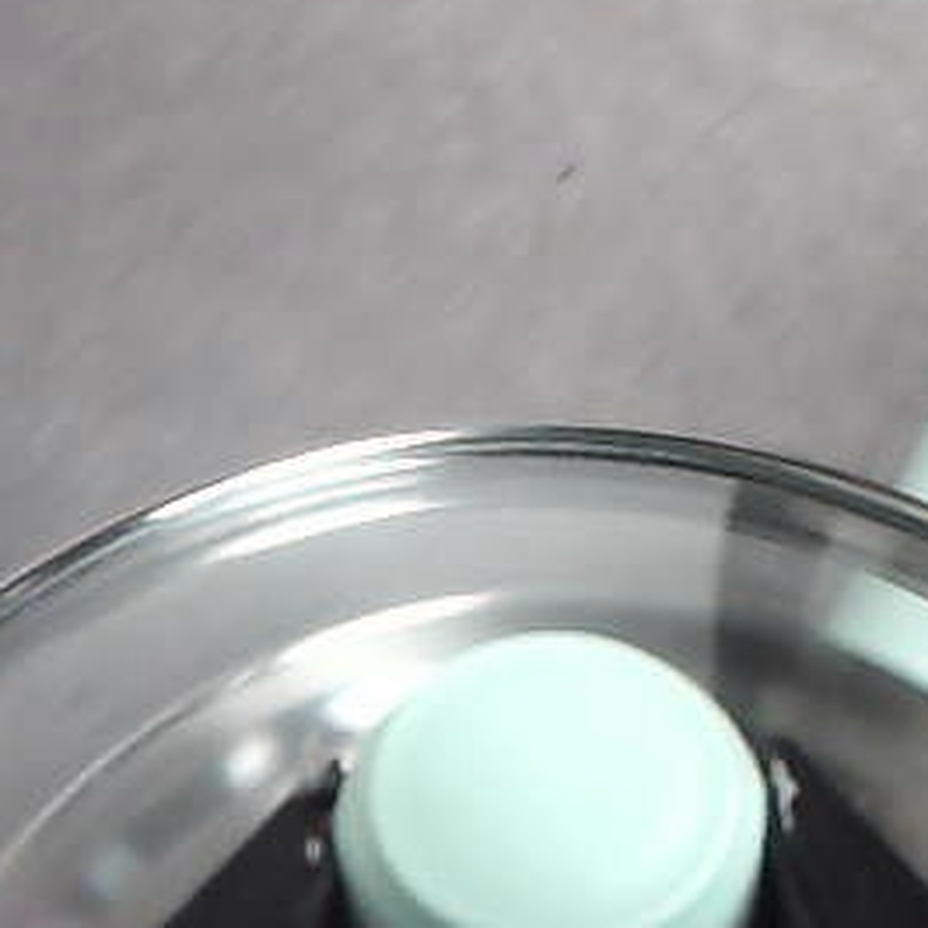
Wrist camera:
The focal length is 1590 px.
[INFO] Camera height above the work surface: 31.6 cm.
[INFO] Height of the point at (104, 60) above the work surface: 0.0 cm.
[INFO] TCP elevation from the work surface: 20.4 cm.
